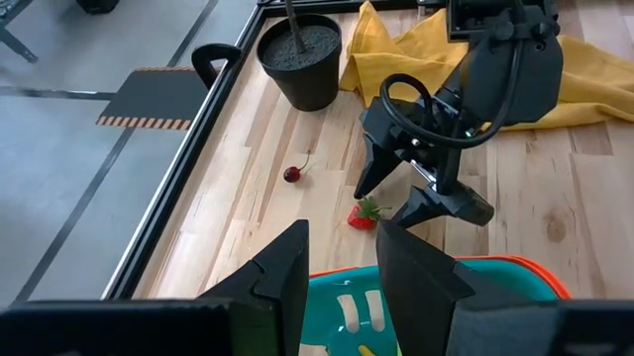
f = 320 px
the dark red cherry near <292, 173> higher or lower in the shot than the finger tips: Higher.
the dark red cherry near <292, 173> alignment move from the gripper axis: 1.8 inches to the left, 3.2 inches down.
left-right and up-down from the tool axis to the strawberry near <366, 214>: 1.7 inches to the right, 4.1 inches down.
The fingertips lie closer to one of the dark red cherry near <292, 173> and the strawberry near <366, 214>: the strawberry.
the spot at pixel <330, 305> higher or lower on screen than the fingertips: Lower.
